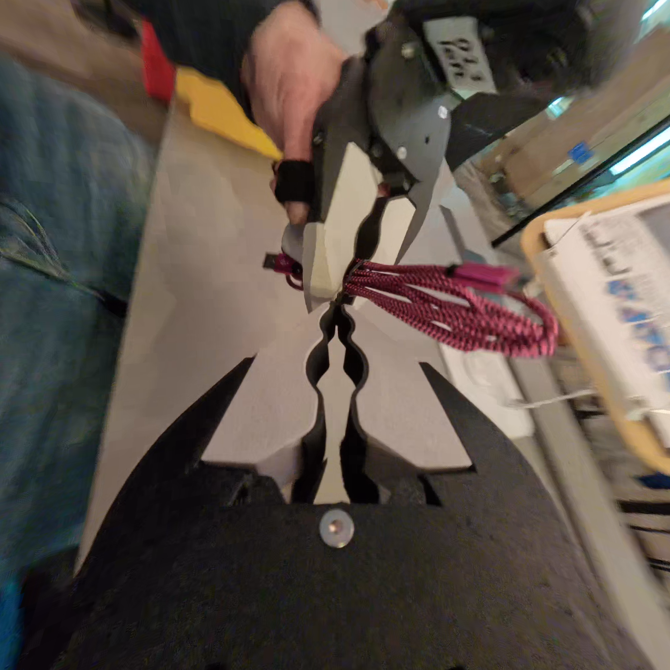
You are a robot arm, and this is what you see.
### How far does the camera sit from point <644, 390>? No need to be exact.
Around 29 cm

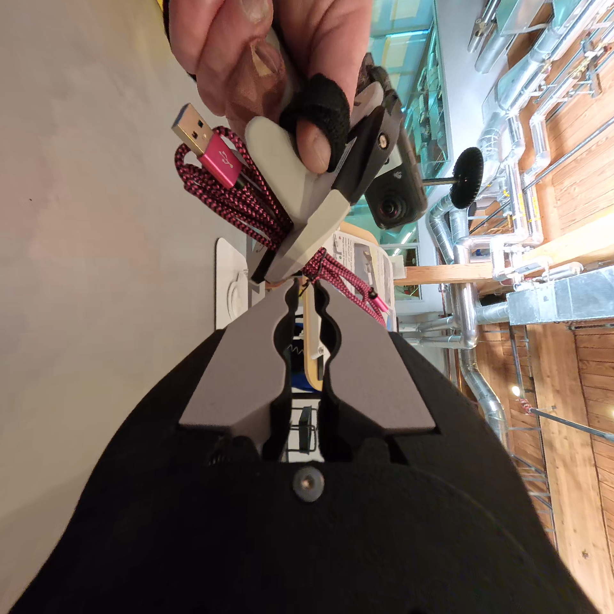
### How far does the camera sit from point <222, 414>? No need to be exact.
Around 7 cm

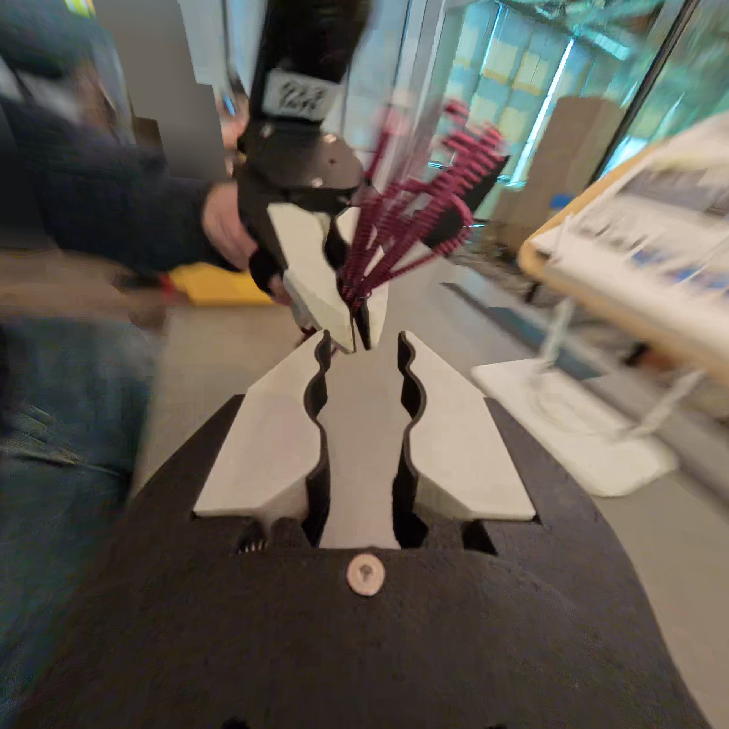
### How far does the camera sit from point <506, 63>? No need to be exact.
Around 455 cm

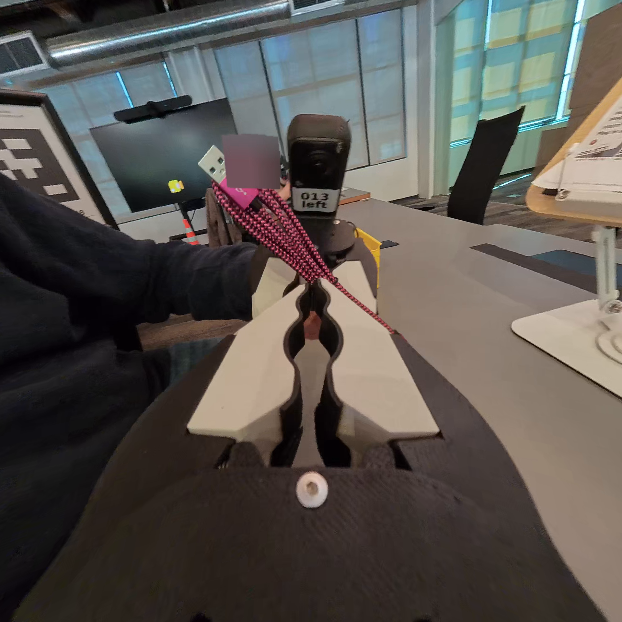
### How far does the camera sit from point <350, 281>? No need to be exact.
Around 20 cm

